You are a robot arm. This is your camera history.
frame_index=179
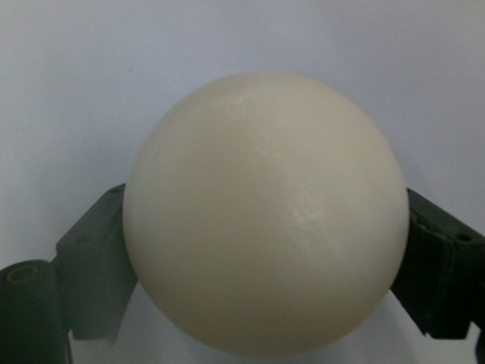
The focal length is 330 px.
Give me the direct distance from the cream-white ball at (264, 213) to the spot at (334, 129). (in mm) 23 mm
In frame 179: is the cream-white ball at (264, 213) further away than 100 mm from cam nope
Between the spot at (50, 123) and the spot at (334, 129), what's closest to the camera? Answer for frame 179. the spot at (334, 129)
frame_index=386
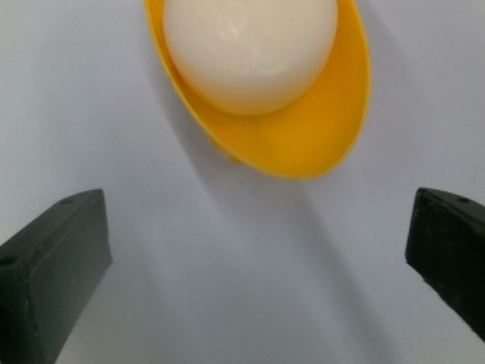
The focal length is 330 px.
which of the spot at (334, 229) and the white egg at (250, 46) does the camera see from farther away the spot at (334, 229)
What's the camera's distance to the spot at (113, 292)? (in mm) 168 mm
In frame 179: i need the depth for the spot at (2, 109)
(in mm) 114 mm
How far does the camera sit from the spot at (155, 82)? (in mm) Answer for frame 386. 179 mm
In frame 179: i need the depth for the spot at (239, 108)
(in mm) 66 mm
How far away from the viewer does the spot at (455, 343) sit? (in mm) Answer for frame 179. 105 mm
